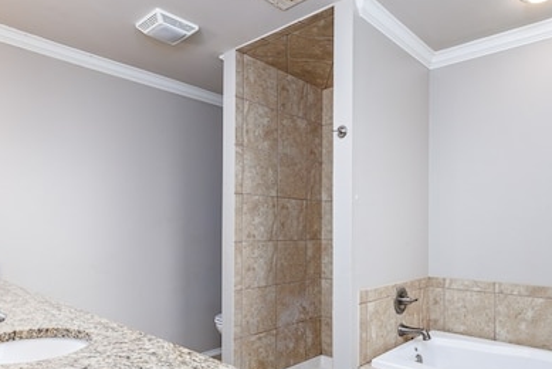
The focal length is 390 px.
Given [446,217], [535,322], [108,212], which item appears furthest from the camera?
[108,212]

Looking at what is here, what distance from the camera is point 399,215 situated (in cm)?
232

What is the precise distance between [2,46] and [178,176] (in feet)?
4.33

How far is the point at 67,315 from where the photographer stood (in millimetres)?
1472

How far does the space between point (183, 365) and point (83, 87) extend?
2.54 m

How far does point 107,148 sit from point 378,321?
2240mm

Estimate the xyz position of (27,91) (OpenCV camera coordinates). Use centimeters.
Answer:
(-151, -55, 271)

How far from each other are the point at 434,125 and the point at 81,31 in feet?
7.66

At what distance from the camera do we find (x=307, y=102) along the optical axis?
3281mm

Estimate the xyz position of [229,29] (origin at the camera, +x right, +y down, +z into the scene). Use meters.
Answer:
(-0.26, -0.92, 2.51)

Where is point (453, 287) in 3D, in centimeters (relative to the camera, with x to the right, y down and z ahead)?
(120, 69, 241)

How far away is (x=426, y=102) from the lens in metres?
2.65

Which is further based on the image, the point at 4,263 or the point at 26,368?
the point at 4,263

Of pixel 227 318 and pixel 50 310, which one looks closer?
pixel 50 310

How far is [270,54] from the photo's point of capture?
2798mm

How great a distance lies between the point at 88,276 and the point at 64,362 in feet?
6.59

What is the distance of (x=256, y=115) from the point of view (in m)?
2.86

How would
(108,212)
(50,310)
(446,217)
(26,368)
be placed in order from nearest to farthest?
(26,368) → (50,310) → (446,217) → (108,212)

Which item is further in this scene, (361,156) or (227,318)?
(227,318)

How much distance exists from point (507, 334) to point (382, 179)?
1227mm

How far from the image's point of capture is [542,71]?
2.19 meters

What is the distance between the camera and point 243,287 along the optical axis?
265cm

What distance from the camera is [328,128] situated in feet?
11.0
